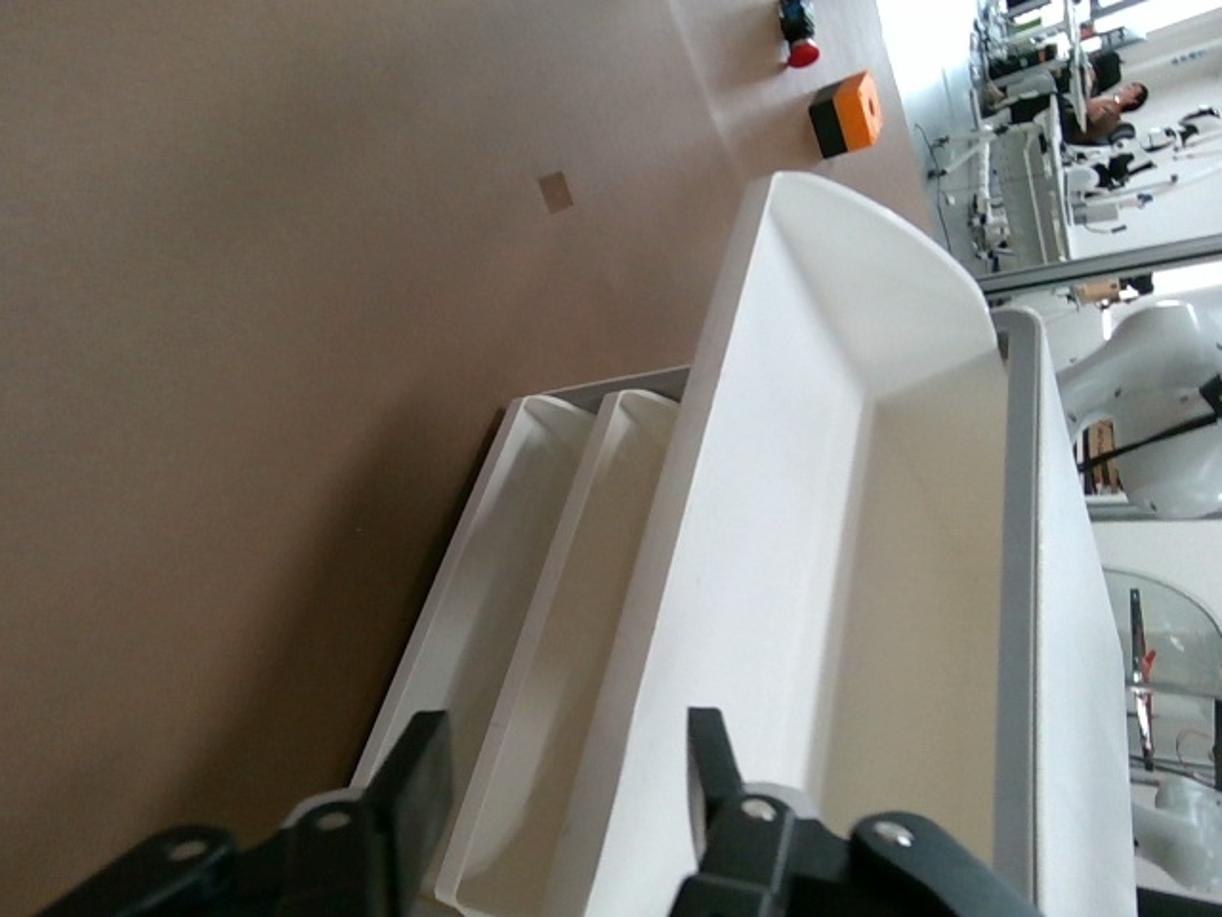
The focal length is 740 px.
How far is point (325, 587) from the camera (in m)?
0.351
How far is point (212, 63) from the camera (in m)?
0.326
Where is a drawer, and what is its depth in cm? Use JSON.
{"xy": [841, 478], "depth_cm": 33.4}
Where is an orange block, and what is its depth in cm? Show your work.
Location: (844, 113)
Opposite edges: (811, 126), (880, 104)
Apparent size = √((880 - 811)² + (126 - 104)²) = 72 px
Actual size ≈ 8.9 cm
Depth = focal length · actual size / apparent size = 740 · 8.9 / 72 = 91.5 cm
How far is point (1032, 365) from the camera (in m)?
0.297
